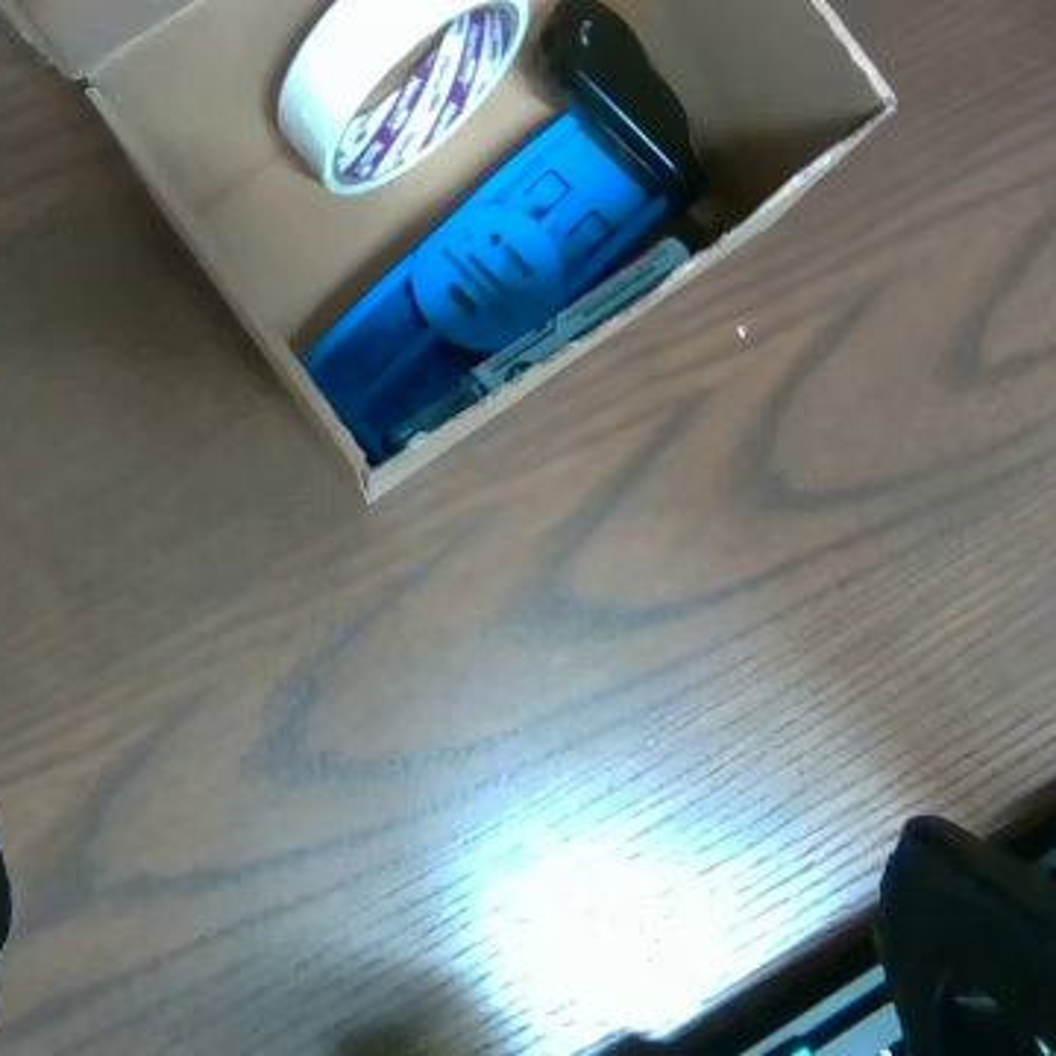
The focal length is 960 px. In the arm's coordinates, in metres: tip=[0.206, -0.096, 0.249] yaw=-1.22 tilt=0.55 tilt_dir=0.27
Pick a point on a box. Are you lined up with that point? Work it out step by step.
Box: pixel (177, 63)
Where the gripper would land: (396, 687)
Error right in the image: about -0.069 m
Error up in the image: about 0.189 m
Image right, in the arm's axes = (cos(yaw), sin(yaw)) = (cos(-1.22), sin(-1.22)) = (0.344, -0.939)
Image up, in the arm's axes = (-sin(yaw), cos(yaw)) = (0.939, 0.344)
Move = error right * image right + error up * image up = -0.069 * (0.344, -0.939) + 0.189 * (0.939, 0.344) = (0.154, 0.130) m
New position = tip + move = (0.206, -0.096) + (0.154, 0.130) = (0.360, 0.034) m
Length of the move = sqrt(0.154^2 + 0.130^2) = 0.202 m
Lined up (within 0.02 m)? 0.202 >= 0.02, so no
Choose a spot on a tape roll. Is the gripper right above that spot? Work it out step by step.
Tape roll: pixel (359, 156)
Where the gripper would land: (396, 687)
Error right in the image: about -0.016 m
Error up in the image: about 0.185 m
Image right, in the arm's axes = (cos(yaw), sin(yaw)) = (cos(-1.22), sin(-1.22)) = (0.344, -0.939)
Image up, in the arm's axes = (-sin(yaw), cos(yaw)) = (0.939, 0.344)
Move = error right * image right + error up * image up = -0.016 * (0.344, -0.939) + 0.185 * (0.939, 0.344) = (0.168, 0.079) m
New position = tip + move = (0.206, -0.096) + (0.168, 0.079) = (0.374, -0.017) m
Length of the move = sqrt(0.168^2 + 0.079^2) = 0.186 m
Lined up (within 0.02 m)? 0.186 >= 0.02, so no
